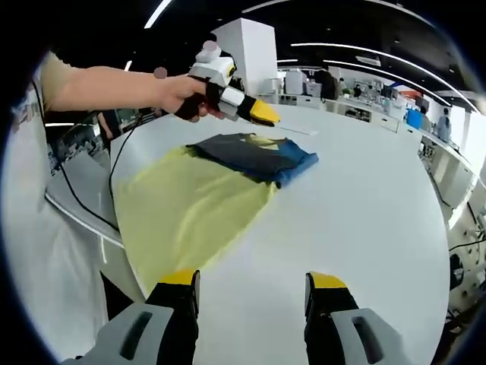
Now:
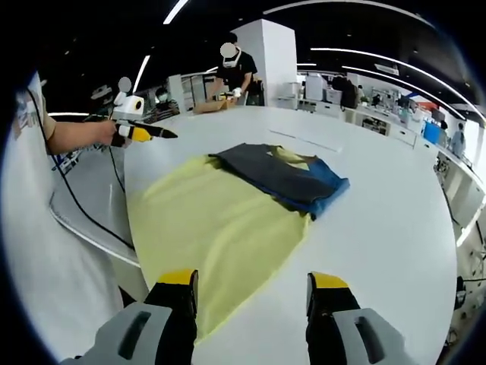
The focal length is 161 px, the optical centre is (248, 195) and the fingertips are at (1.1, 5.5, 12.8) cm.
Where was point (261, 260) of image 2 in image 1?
[228, 224]
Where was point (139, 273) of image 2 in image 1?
[124, 255]
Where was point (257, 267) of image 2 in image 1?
[224, 230]
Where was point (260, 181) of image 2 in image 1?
[231, 162]
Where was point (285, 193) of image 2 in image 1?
[253, 168]
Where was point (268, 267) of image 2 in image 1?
[234, 229]
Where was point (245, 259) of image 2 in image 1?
[214, 224]
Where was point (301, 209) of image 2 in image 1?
[267, 179]
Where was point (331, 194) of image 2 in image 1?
[296, 166]
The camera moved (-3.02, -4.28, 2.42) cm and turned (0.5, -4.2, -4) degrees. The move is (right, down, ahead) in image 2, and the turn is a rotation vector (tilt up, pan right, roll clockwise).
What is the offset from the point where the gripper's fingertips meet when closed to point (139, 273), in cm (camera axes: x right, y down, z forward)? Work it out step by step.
Match in image 1: (124, 255)
Lens distortion: too large to triangulate
Estimated depth ≈ 19.5 cm
Right of the camera ≈ -17.8 cm
Down from the camera ≈ 12.8 cm
Offset = (right, down, depth) − fingertips = (-17.8, 12.8, 19.5) − (1.1, 5.5, 12.8) = (-18.9, 7.3, 6.7) cm
Would closing now pinch that exact spot? no
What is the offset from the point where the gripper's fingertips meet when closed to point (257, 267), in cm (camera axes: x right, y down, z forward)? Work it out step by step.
Match in image 1: (224, 230)
Lens distortion: too large to triangulate
Estimated depth ≈ 18.3 cm
Right of the camera ≈ 1.1 cm
Down from the camera ≈ 8.8 cm
Offset = (right, down, depth) − fingertips = (1.1, 8.8, 18.3) − (1.1, 5.5, 12.8) = (0.0, 3.3, 5.5) cm
Would closing now pinch that exact spot? no
